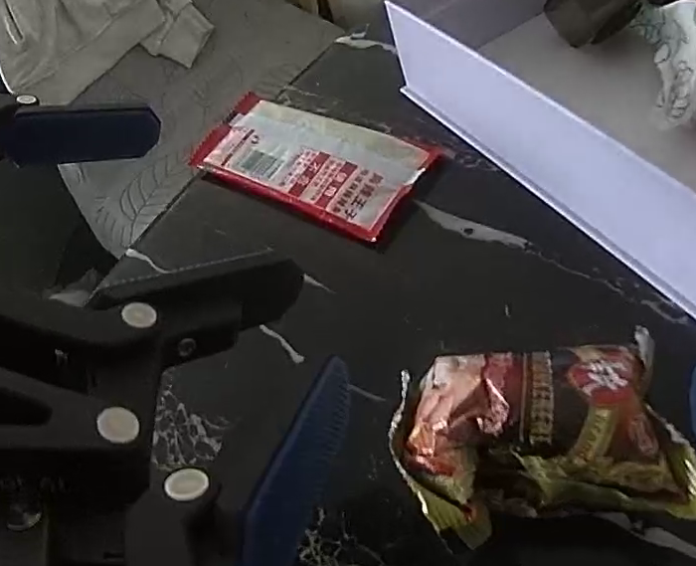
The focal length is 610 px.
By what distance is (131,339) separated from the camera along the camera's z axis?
10.7 centimetres

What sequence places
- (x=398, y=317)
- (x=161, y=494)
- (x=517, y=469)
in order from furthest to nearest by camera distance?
(x=398, y=317) → (x=517, y=469) → (x=161, y=494)

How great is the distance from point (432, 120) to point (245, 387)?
161 millimetres

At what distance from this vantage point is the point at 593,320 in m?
0.214

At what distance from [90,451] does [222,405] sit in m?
0.163

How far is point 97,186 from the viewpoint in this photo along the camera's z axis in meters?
0.802

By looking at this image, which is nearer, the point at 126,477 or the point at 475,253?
the point at 126,477

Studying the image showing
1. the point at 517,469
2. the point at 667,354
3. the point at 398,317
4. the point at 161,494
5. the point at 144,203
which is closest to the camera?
the point at 161,494

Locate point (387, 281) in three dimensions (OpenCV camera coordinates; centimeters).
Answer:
(1.6, -0.1, 25.5)

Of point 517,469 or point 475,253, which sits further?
point 475,253

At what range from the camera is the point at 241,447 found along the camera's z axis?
9.1 cm

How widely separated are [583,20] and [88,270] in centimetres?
92.9

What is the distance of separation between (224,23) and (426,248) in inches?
29.93

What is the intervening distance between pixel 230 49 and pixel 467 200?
73.3cm

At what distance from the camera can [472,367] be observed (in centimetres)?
17.0

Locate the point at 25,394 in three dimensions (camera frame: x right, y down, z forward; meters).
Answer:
(-0.053, 0.019, 0.088)

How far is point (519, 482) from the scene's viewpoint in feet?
0.504

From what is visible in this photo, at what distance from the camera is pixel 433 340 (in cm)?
23.2

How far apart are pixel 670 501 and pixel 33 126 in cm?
21.0

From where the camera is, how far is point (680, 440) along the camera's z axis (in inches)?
5.41

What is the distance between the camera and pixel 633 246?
21.0 centimetres

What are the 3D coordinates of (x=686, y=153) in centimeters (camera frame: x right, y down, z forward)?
(14.9, -5.6, 23.6)

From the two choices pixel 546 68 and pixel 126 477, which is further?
pixel 546 68
